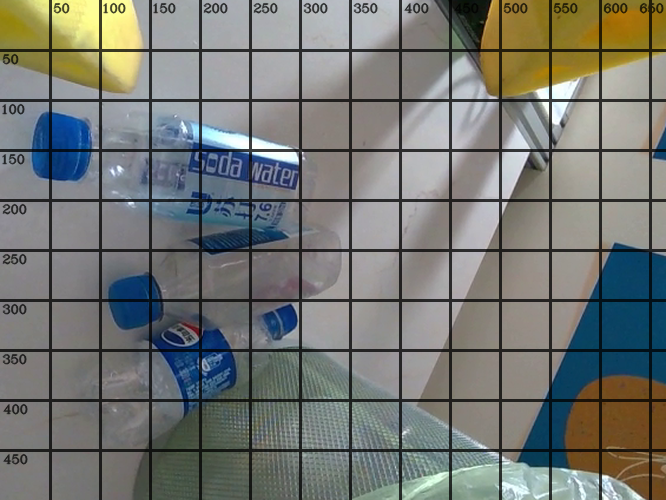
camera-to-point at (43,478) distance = 30 cm.
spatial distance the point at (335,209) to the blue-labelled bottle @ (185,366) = 19 cm.
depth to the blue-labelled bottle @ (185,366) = 29 cm.
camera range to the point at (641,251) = 59 cm.
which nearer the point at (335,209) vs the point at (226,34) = The point at (226,34).
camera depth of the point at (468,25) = 46 cm.
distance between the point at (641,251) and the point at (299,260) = 49 cm.
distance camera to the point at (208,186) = 25 cm.
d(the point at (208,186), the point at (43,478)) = 23 cm.
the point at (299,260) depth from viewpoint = 33 cm.
